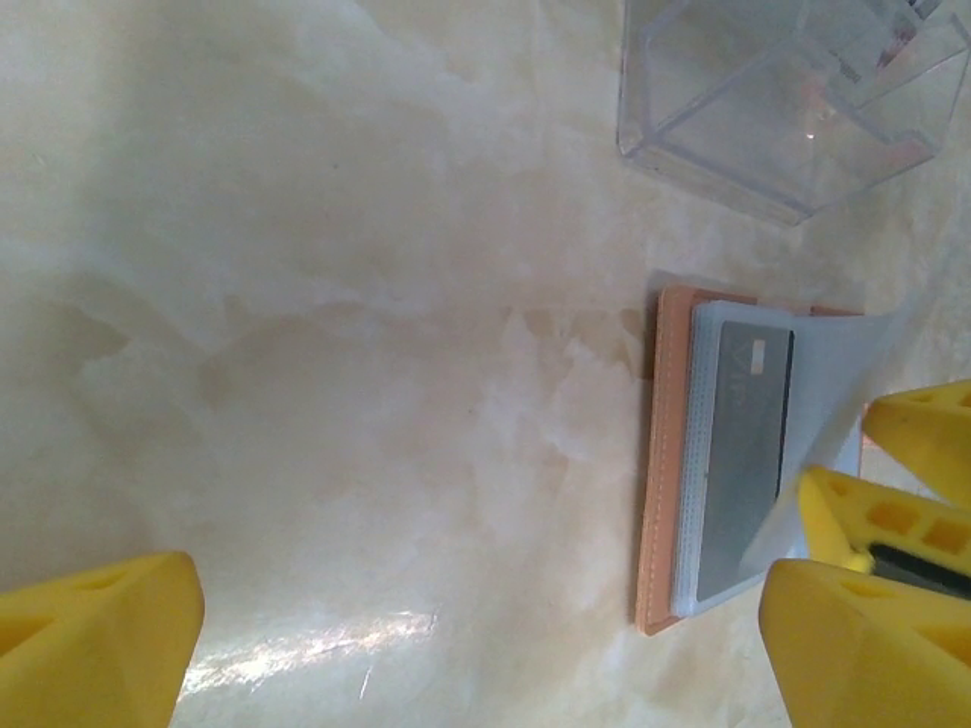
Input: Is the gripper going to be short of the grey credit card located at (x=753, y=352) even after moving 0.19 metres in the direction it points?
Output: Nope
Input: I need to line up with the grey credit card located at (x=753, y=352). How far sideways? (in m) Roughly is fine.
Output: Right 0.09 metres
